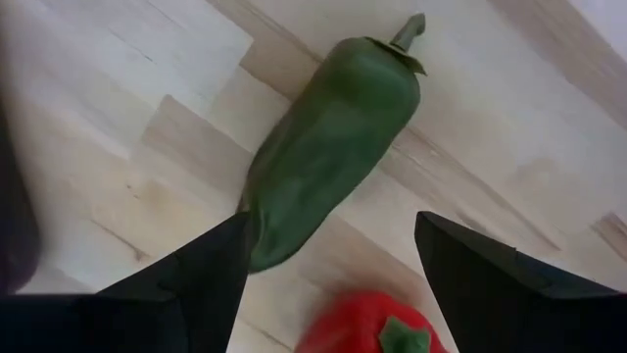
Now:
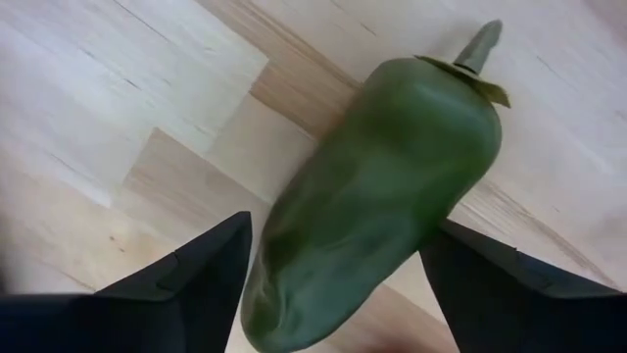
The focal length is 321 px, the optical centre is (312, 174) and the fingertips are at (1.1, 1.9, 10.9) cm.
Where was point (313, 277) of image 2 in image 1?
[284, 202]
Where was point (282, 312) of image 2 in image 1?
[262, 230]
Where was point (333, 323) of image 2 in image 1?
[301, 238]
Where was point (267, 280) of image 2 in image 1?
[250, 205]
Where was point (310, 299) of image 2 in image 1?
[283, 219]
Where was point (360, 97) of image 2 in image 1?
[319, 65]
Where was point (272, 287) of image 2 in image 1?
[254, 210]
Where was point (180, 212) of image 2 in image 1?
[183, 163]
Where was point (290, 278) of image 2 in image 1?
[267, 203]
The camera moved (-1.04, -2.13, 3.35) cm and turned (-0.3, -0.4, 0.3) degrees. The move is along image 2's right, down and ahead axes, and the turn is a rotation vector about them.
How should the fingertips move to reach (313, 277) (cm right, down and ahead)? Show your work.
In image 1: (284, 202)
Lens distortion: small
Without the rotation = (284, 202) rotated by (0.3, 0.4, -0.3) degrees = (286, 200)
Disparity in y = 200 - 277 = -77 px
Pixels from centre = 200 - 174 = 26 px
Depth = (focal length * move down - pixels from centre * move ahead) / disparity = (321 * (-2.13) - 26 * 3.35) / (-77) = (-683.73 - 87.1) / (-77) = -770.83 / (-77) = 10.0 cm
Right of the camera = (x - centre x) * depth / focal length = (313 - 312) * 10.0 / 321 = 0.0 cm
Down from the camera = (y - centre y) * depth / focal length = (277 - 174) * 10.0 / 321 = 3.2 cm
From the fingertips = (right, down, depth) - fingertips = (0.0, 3.2, 10.0) - (1.1, 1.9, 10.9) = (-1.1, 1.3, -0.9) cm
Would the fingertips close on that exact spot? yes
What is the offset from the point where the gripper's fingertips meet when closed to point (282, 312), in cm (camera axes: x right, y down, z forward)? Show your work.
In image 1: (262, 230)
Lens distortion: small
Without the rotation = (262, 230) rotated by (0.3, 0.4, -0.3) degrees = (265, 228)
Disparity in y = 228 - 312 = -84 px
Pixels from centre = 228 - 174 = 54 px
Depth = (focal length * move down - pixels from centre * move ahead) / disparity = (321 * (-2.13) - 54 * 3.35) / (-84) = (-683.73 - 180.9) / (-84) = -864.63 / (-84) = 10.3 cm
Right of the camera = (x - centre x) * depth / focal length = (282 - 312) * 10.3 / 321 = -1.0 cm
Down from the camera = (y - centre y) * depth / focal length = (312 - 174) * 10.3 / 321 = 4.4 cm
From the fingertips = (right, down, depth) - fingertips = (-1.0, 4.4, 10.3) - (1.1, 1.9, 10.9) = (-2.1, 2.5, -0.6) cm
Would the fingertips close on that exact spot? no
